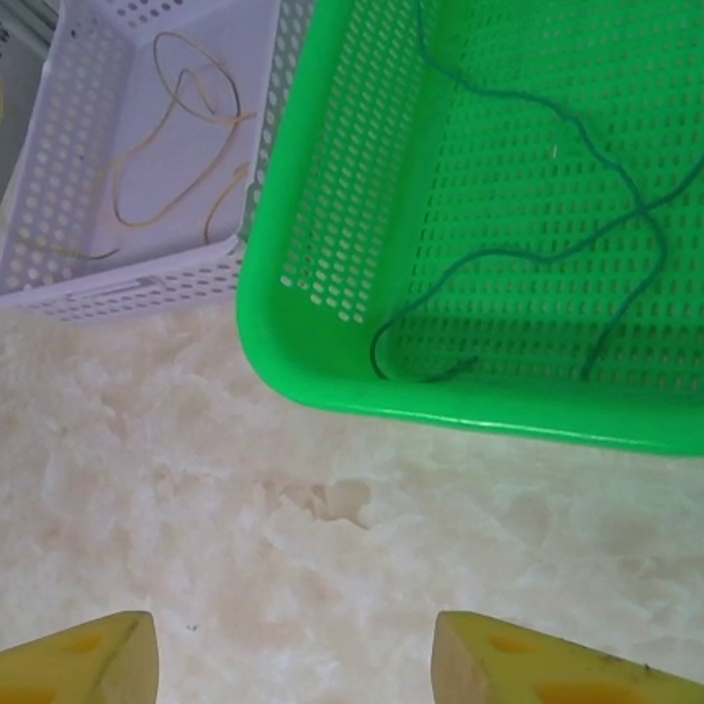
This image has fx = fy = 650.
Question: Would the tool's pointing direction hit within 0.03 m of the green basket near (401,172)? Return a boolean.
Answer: false

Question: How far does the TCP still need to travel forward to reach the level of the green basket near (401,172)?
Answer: 35.3 cm

